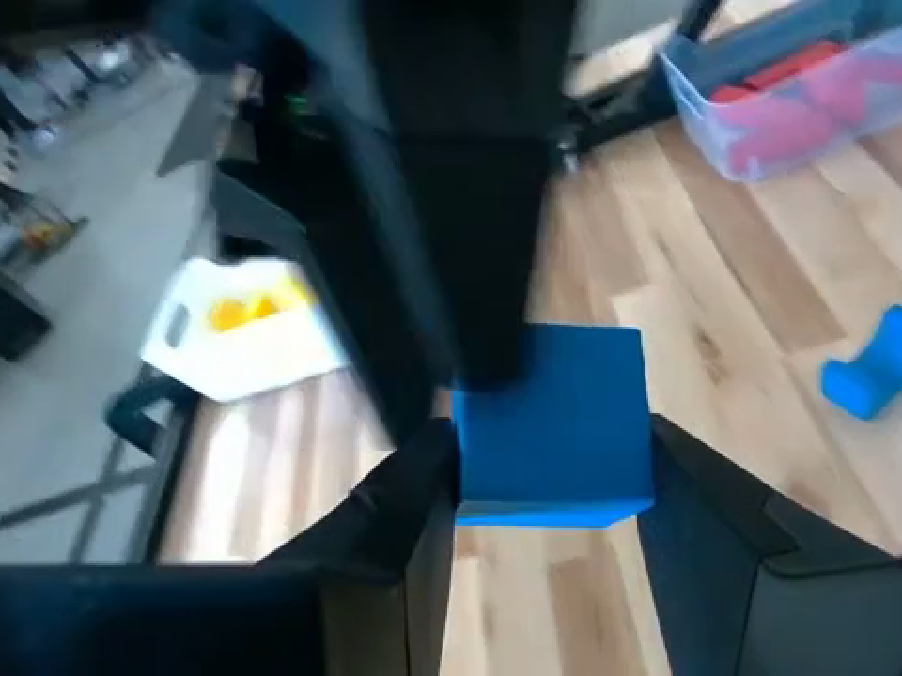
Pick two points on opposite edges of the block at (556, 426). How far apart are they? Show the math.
True span ≈ 3.1 cm
Edge pixels: (458, 431), (649, 422)
Apparent span = √((649 - 458)² + (431 - 422)²) = 191 px
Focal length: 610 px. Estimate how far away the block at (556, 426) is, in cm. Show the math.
Depth = focal length · true span / apparent span = 610 · 3.1 / 191 = 9.9 cm
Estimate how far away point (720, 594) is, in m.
0.071
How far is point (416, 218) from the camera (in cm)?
8.4
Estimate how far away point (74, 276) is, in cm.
329.0
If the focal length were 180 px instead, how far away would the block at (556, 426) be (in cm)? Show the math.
Depth = focal length · true span / apparent span = 180 · 3.1 / 191 = 2.9 cm
